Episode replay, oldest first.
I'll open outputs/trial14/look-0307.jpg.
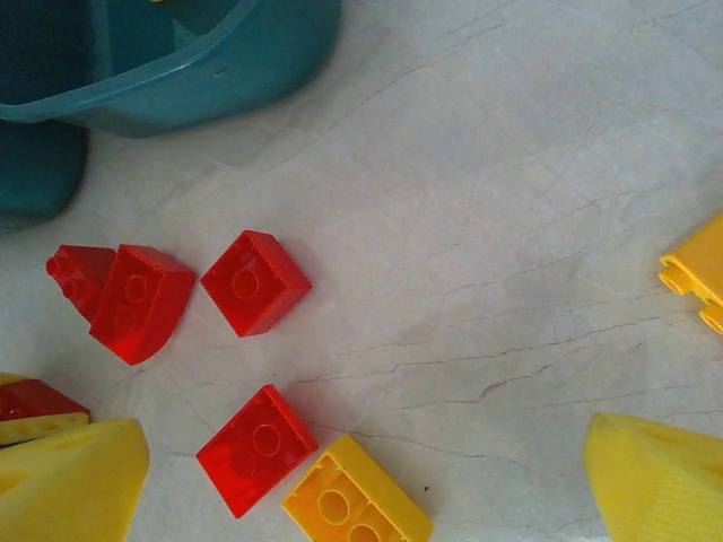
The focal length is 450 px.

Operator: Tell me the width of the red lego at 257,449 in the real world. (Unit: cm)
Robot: approximately 3.1 cm
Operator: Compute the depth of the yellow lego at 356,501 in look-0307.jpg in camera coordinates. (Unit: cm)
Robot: approximately 16.2 cm
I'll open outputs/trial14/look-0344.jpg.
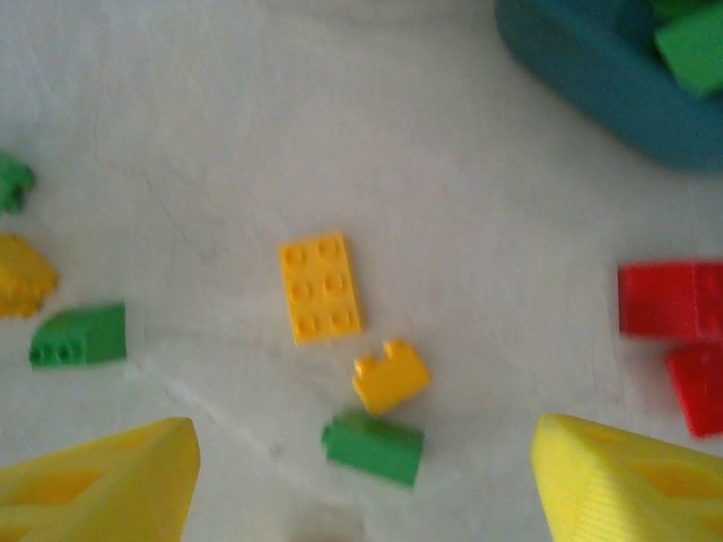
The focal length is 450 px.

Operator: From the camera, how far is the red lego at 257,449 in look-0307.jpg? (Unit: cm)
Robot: approximately 17.6 cm
